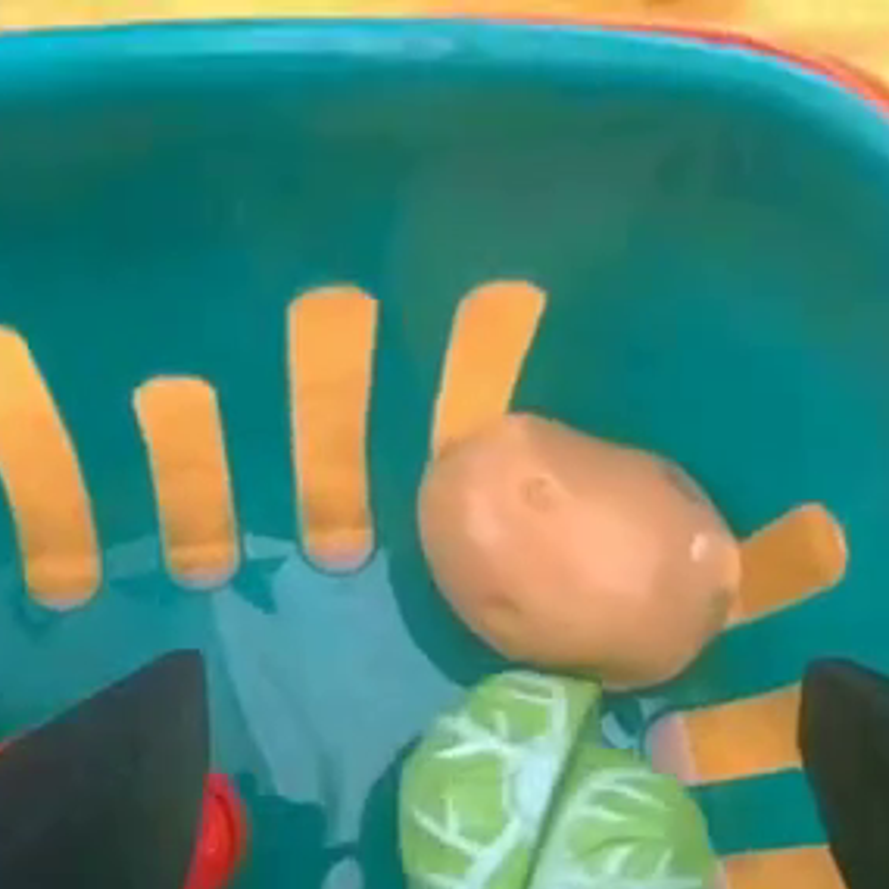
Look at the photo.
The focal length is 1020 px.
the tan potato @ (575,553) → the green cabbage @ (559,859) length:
5 cm.
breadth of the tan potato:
4 cm.
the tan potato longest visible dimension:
6 cm.
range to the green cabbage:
16 cm.
